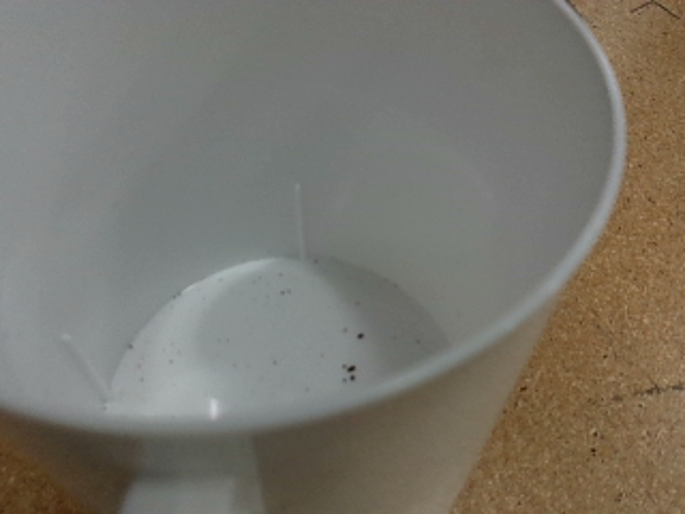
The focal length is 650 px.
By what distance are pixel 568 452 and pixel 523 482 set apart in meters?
0.020

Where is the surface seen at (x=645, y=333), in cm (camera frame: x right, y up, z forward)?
(11.1, -2.9, 25.2)

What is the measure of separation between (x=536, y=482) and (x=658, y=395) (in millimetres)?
59

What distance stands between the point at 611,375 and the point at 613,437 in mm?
23

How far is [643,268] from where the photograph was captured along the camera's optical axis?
0.880 ft

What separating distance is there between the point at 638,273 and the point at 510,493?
0.356 ft

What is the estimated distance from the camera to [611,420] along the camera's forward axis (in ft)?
0.757

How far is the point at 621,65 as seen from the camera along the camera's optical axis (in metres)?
0.339

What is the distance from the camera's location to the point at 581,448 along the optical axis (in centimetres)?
22.4

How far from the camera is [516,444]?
224 mm

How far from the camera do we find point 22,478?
0.690ft

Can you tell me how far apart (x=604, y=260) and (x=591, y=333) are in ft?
0.118

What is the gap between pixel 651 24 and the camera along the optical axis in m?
0.360

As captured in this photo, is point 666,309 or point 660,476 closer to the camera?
point 660,476

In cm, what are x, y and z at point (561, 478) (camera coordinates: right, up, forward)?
(6.9, -7.4, 21.9)

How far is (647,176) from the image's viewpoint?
29.7 cm

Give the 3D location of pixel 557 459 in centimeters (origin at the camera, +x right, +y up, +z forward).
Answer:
(6.9, -6.8, 22.2)

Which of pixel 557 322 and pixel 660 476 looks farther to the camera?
pixel 557 322

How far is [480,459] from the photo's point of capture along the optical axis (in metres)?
0.221

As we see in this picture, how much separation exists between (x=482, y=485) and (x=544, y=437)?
0.028m
